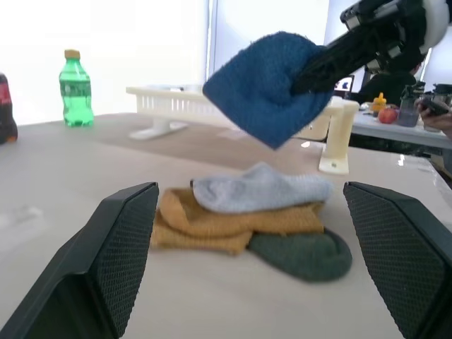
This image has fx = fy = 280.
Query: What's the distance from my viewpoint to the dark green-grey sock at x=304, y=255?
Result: Approximately 0.22 metres.
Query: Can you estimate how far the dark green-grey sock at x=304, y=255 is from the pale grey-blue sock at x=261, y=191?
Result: Roughly 0.08 metres in a straight line.
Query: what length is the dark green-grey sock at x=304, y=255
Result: Around 0.07 metres, longest side.
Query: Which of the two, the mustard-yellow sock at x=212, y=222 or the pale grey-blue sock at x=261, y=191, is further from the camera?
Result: The pale grey-blue sock.
